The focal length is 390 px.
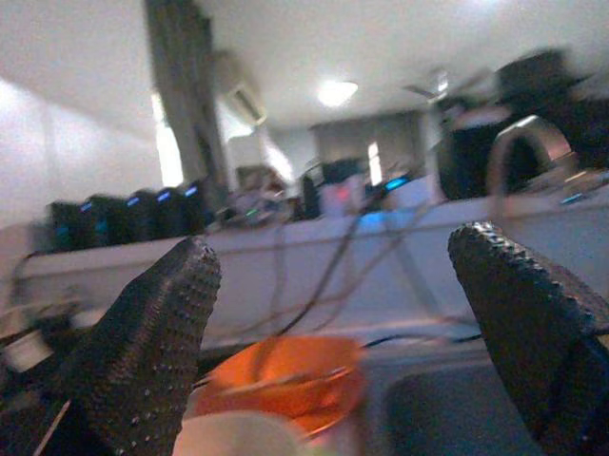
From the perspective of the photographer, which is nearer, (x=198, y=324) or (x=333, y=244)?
(x=198, y=324)

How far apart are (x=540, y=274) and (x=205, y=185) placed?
0.69m

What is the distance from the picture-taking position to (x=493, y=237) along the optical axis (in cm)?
8.7

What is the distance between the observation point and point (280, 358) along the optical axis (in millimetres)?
541

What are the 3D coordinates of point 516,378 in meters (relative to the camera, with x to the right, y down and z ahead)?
(0.040, 0.029, 0.073)

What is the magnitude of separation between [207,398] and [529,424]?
0.46 meters

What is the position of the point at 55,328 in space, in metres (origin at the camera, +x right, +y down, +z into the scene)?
(-0.401, 0.164, 0.611)

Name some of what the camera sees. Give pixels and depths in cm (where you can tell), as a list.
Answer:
- white bowl (233,439): 32.2 cm
- curved tap (551,141): 41.9 cm
- orange bowl (285,375)

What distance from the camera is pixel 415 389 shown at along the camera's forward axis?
52.4cm

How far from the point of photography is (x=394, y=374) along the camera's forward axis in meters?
0.53

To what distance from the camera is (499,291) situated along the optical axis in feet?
0.26

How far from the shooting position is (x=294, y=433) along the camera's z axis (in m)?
0.28

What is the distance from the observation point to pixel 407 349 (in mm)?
601

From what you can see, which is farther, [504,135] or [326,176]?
[326,176]

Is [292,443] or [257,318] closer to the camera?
[292,443]

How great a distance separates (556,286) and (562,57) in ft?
2.80

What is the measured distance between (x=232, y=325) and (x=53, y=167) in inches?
21.95

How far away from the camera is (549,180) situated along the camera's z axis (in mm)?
401
